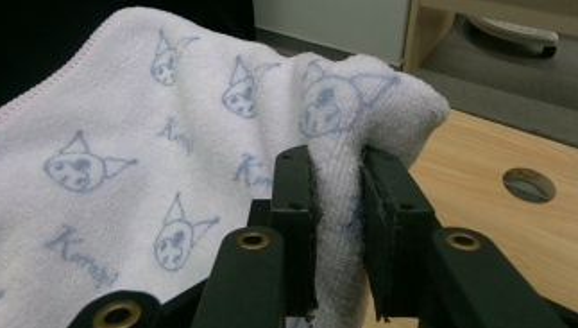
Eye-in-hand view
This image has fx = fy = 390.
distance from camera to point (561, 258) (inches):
12.8
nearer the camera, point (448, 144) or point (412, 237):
point (412, 237)
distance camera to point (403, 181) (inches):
3.3
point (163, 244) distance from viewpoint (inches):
4.8
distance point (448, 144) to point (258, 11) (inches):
56.8
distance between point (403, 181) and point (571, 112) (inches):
62.8
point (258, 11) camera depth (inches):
66.5
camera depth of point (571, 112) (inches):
52.4
